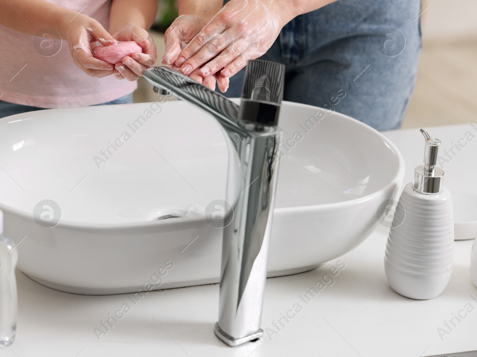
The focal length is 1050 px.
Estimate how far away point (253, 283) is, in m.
1.07
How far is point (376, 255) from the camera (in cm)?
124.8
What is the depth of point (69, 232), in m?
1.07
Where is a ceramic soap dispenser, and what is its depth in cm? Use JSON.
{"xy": [421, 232], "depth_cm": 113.3}
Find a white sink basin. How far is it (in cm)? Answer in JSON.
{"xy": [167, 184], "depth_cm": 137.2}
